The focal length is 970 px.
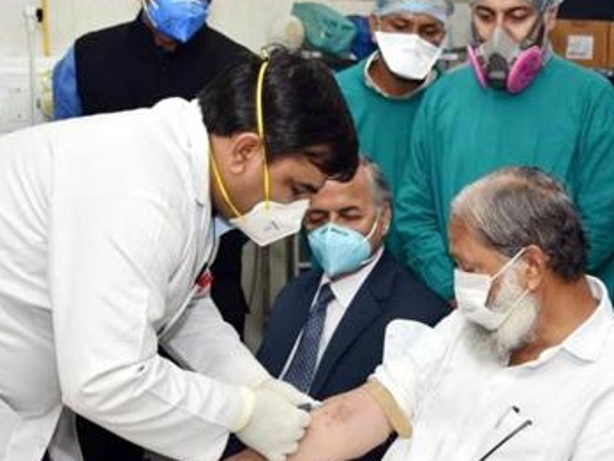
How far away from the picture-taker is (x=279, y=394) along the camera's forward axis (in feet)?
5.37

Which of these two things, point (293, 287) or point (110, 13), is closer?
point (293, 287)

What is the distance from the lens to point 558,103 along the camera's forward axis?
7.36 ft

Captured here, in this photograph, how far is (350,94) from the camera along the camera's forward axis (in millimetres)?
2580

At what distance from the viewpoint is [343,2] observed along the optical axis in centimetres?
425

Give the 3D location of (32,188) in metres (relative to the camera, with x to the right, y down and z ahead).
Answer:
(-0.39, -0.06, 1.40)

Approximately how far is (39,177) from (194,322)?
1.69 ft

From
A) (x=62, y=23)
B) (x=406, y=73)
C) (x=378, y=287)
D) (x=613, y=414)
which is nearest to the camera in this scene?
(x=613, y=414)

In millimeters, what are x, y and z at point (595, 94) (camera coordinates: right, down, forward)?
(672, -316, 2213)

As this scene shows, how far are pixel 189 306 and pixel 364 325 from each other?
1.32ft

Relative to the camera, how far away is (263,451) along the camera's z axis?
1571mm

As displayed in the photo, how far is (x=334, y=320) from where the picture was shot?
2.13 metres

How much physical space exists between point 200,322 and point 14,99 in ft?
7.02

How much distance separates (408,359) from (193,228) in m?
0.60

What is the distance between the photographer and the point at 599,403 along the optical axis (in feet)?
5.02

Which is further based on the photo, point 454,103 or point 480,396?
point 454,103

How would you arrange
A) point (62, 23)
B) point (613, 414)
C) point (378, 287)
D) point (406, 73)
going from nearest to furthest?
point (613, 414) → point (378, 287) → point (406, 73) → point (62, 23)

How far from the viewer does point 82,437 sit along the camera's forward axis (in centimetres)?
266

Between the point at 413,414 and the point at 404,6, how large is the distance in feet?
3.91

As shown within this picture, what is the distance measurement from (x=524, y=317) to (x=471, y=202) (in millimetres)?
216

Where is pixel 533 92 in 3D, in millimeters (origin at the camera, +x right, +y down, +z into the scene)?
(540, -328, 2269)

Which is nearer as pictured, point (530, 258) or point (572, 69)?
point (530, 258)

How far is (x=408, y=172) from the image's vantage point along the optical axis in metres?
2.40
